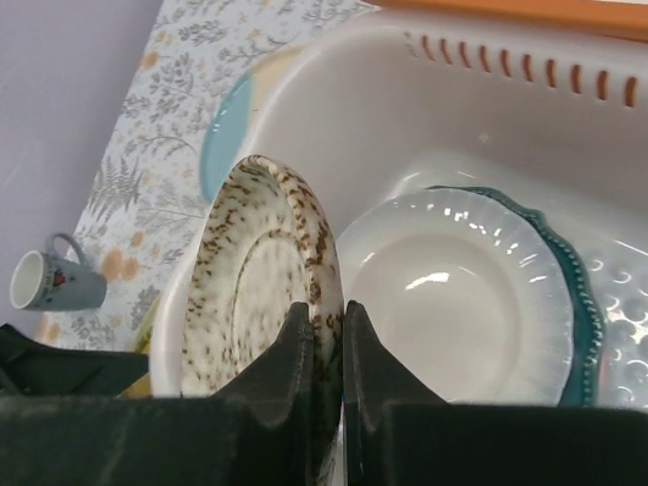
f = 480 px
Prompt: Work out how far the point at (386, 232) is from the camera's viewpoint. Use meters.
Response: 0.331 meters, roughly.

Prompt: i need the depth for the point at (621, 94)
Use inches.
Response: Looks like 7.9 inches.

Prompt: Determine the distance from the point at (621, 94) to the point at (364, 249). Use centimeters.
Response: approx 18.5 centimeters

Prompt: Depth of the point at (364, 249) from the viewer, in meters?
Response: I'd say 0.341 meters.

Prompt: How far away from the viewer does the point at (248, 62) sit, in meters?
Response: Maybe 0.570 meters.

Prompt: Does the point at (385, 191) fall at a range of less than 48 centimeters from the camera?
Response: Yes

